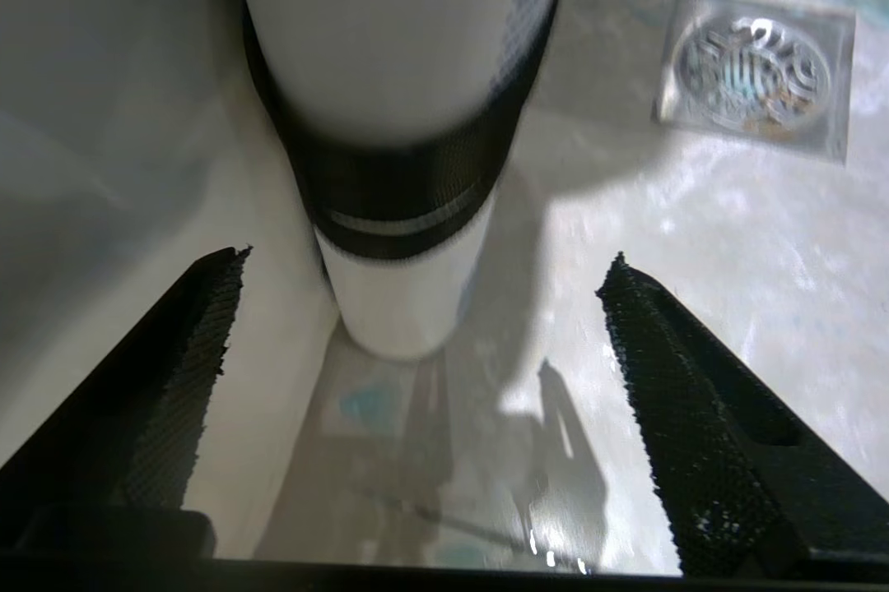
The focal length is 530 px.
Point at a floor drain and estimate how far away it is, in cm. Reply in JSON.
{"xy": [752, 74], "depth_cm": 28.3}
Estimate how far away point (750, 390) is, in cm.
8.2
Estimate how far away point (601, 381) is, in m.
0.239
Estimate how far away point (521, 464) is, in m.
0.229
